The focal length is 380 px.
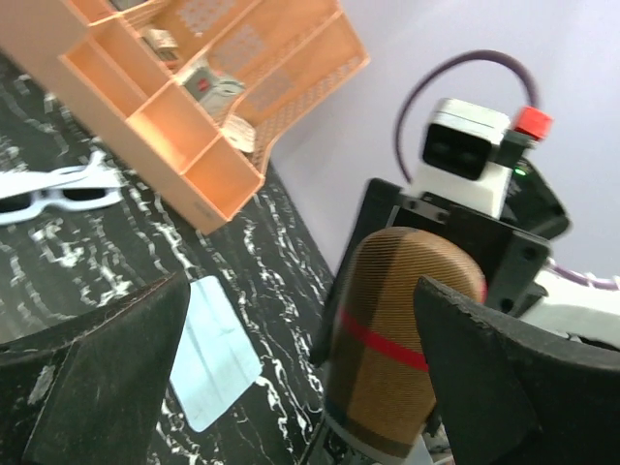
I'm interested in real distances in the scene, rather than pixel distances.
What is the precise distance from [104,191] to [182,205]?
10.4cm

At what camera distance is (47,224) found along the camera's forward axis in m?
0.321

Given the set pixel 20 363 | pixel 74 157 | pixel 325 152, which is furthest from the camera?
pixel 325 152

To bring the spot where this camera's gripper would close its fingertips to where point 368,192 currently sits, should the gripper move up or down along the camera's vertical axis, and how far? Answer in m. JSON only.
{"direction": "up", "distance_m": 0.046}

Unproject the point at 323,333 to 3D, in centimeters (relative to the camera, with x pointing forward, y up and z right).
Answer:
(21.4, -5.6, 1.1)

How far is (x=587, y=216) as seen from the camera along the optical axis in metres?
0.671

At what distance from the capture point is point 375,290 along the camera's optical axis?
16.9cm

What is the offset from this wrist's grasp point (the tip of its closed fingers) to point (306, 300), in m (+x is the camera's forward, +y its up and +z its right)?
(0.505, -0.094, 0.008)

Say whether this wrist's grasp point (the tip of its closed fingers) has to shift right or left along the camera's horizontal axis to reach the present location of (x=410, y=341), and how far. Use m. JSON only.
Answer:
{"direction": "right", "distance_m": 0.049}

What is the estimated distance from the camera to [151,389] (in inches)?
4.53

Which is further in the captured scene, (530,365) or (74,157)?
(74,157)

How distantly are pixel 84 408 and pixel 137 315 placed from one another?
0.029 metres

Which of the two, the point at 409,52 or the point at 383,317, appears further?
the point at 409,52

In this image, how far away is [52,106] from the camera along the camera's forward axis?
15.10 inches

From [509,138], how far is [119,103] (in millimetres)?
393

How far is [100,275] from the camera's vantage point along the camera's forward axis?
341mm

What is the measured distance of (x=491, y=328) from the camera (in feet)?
0.295

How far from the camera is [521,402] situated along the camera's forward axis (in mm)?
75

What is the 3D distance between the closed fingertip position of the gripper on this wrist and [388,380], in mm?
74

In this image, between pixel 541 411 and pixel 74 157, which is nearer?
pixel 541 411

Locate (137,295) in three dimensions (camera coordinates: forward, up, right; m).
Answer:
(0.115, -0.019, -0.050)

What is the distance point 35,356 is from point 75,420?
0.018m

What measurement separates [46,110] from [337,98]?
551 mm

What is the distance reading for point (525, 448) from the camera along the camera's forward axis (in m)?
0.075

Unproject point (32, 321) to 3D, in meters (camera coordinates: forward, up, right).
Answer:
(0.276, -0.063, -0.199)

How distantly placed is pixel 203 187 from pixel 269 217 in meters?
0.185

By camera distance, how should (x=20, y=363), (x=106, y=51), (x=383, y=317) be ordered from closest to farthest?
(x=20, y=363), (x=383, y=317), (x=106, y=51)
